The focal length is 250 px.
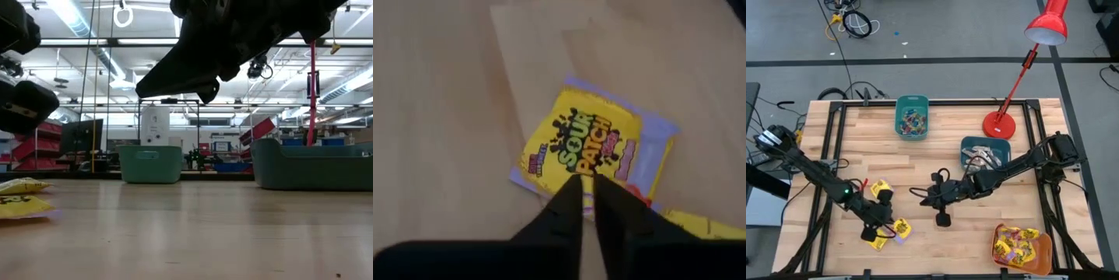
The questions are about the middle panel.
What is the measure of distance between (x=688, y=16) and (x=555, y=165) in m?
0.169

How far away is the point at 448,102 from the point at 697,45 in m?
0.188

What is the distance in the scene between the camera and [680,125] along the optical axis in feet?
0.550

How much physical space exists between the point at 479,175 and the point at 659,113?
0.403 ft

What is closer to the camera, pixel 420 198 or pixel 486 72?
pixel 420 198

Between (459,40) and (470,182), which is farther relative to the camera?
(459,40)

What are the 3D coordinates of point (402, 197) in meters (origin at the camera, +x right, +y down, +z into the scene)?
(-0.087, 0.032, 0.138)

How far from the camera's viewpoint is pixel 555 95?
0.167 meters

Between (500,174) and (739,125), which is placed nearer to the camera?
(500,174)

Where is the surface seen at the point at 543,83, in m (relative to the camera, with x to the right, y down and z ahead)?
(-0.011, -0.038, 0.170)

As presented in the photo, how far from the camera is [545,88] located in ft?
0.554

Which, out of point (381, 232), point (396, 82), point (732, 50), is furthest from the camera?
point (732, 50)

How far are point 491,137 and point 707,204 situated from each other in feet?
0.451

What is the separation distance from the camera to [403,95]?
159mm

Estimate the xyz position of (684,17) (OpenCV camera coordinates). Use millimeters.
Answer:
(101, -99, 203)

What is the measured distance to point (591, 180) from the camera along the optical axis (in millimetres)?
141

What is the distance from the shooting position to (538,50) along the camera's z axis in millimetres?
179

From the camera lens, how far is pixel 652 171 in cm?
14.7

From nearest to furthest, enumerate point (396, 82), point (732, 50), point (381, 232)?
point (381, 232)
point (396, 82)
point (732, 50)

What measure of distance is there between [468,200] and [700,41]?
0.666ft

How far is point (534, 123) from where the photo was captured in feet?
0.523

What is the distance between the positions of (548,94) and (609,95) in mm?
41

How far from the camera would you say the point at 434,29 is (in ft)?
0.586
